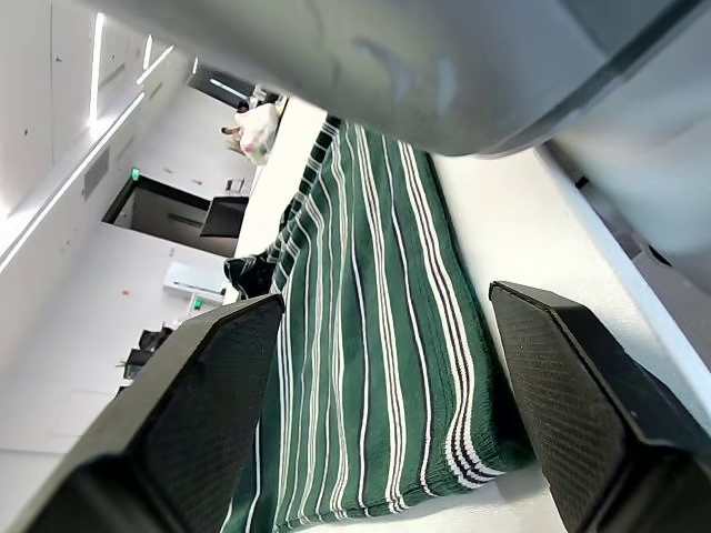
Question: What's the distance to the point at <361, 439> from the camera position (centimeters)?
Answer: 15.7 cm

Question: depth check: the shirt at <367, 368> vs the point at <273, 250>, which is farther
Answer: The point at <273, 250>

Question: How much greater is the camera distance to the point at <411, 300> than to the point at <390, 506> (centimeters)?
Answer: 2.8 cm

